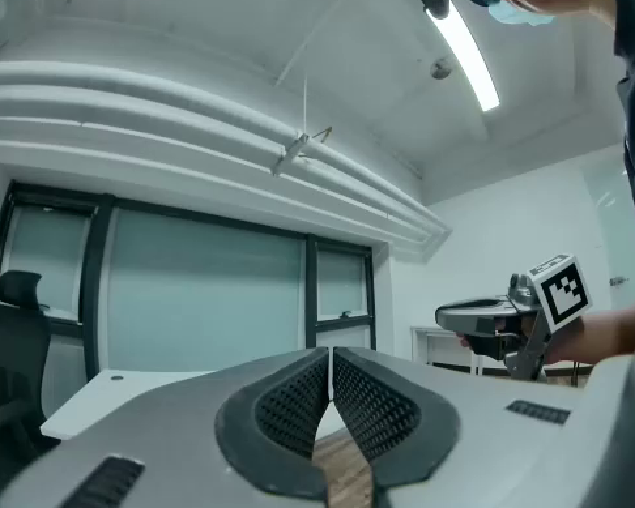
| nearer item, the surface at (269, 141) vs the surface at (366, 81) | the surface at (269, 141) |
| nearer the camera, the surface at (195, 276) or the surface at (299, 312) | the surface at (195, 276) |
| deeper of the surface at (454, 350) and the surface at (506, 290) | the surface at (454, 350) |
